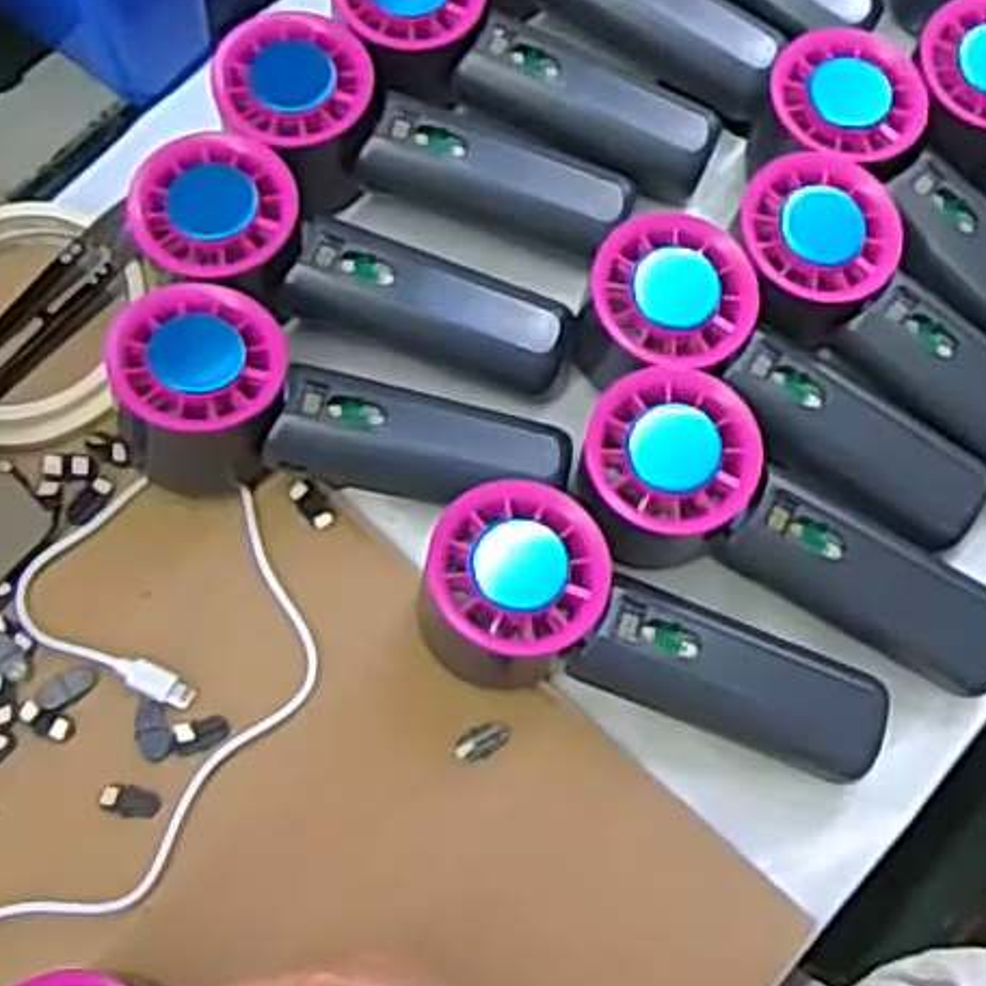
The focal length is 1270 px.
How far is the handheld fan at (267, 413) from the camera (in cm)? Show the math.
Opposite edges: (120, 428), (561, 434)
Physical size ~ 15.0 cm
Size in the image = sqrt((561 - 120)**2 + (434 - 428)**2) = 441 px
Depth = focal length * physical size / size in the image = 1270 * 15.0 / 441 = 43.2 cm
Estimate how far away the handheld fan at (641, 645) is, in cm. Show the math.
Opposite edges: (422, 563), (884, 689)
Physical size ~ 15.8 cm
Size in the image = sqrt((884 - 422)**2 + (689 - 563)**2) = 479 px
Depth = focal length * physical size / size in the image = 1270 * 15.8 / 479 = 41.9 cm
